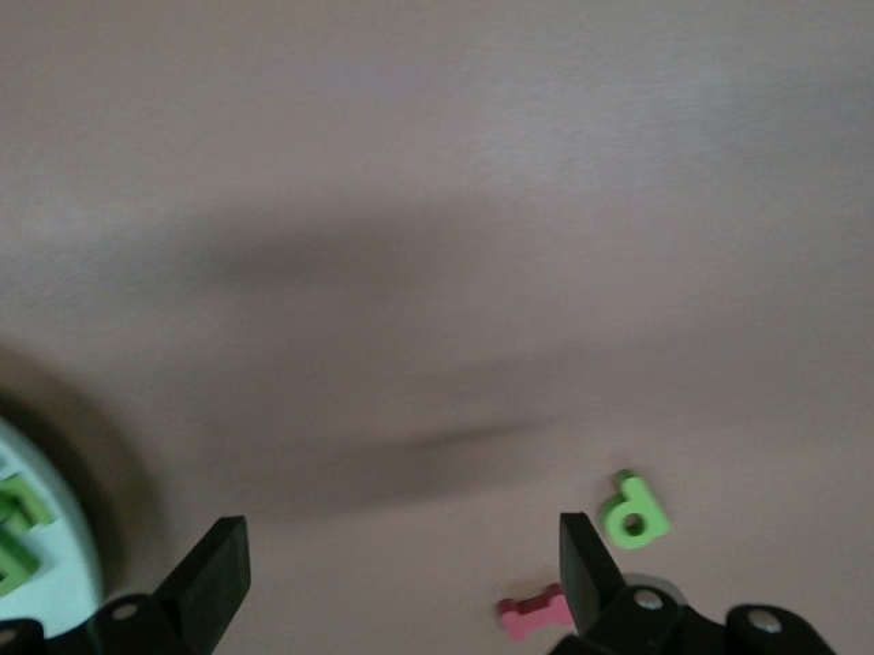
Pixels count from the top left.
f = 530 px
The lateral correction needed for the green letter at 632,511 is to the right.
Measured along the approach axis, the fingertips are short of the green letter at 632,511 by 5.9 cm.
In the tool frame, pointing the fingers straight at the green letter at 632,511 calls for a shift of 9.4 cm right and 2.5 cm down.
